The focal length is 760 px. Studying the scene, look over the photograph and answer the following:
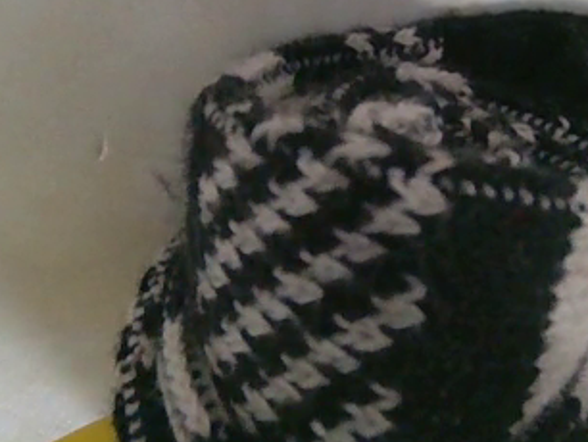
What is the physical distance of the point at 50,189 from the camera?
0.082 m

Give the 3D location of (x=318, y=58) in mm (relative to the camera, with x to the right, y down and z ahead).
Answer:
(3, -17, 77)

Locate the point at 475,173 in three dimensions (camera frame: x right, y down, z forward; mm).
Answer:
(12, -3, 51)

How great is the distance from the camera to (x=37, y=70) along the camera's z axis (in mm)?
73

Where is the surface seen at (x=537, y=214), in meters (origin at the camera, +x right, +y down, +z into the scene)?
(0.017, 0.000, 0.052)

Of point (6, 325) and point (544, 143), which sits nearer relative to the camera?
point (544, 143)

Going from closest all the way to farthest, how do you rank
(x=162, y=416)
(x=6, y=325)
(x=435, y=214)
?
1. (x=435, y=214)
2. (x=162, y=416)
3. (x=6, y=325)

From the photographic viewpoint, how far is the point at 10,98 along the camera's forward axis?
74 mm

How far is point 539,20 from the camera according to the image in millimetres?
82

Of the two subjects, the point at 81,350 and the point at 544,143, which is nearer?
the point at 544,143

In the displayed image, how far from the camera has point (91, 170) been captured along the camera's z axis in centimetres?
8.2

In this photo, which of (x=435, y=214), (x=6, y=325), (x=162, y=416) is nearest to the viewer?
(x=435, y=214)

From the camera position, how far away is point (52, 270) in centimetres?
8.9

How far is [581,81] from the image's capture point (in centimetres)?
7.7

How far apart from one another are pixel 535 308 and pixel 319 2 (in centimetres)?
3.9

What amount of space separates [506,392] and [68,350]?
0.060 m

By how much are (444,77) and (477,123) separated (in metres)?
0.014

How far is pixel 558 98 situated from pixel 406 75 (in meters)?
0.019

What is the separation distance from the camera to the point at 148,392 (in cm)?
7.3

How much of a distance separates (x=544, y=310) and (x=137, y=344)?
0.042 metres

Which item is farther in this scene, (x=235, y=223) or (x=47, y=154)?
(x=47, y=154)

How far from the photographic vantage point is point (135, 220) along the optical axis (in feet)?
0.287
